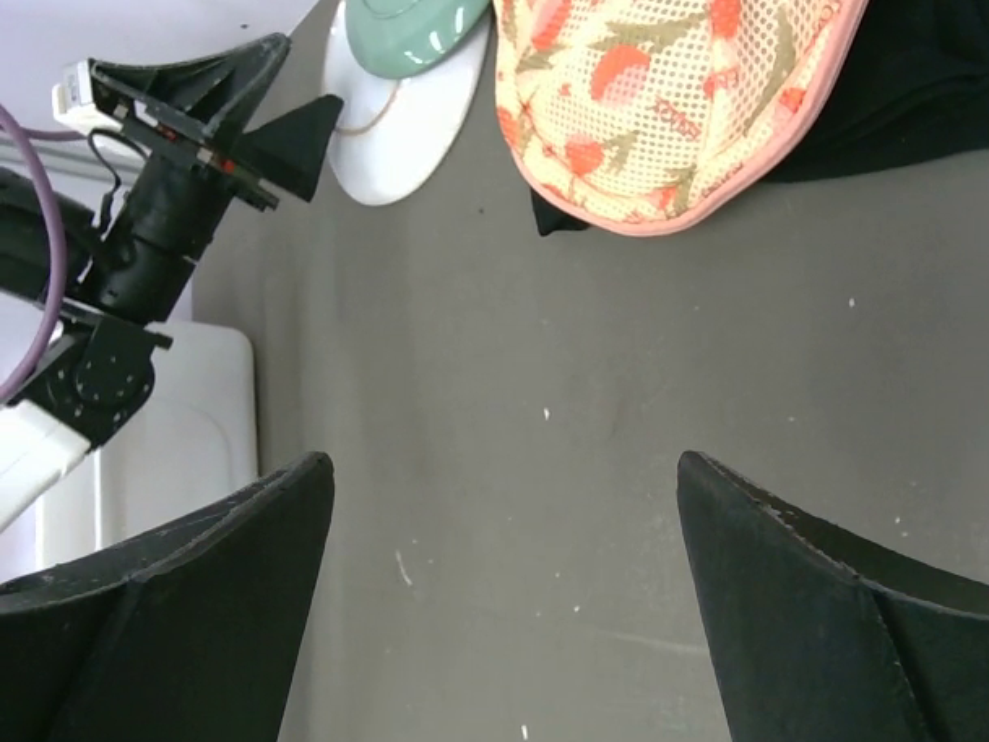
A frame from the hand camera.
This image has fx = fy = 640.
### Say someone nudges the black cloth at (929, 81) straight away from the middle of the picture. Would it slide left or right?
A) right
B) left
A

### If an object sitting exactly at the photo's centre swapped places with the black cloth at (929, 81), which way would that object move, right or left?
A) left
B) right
B

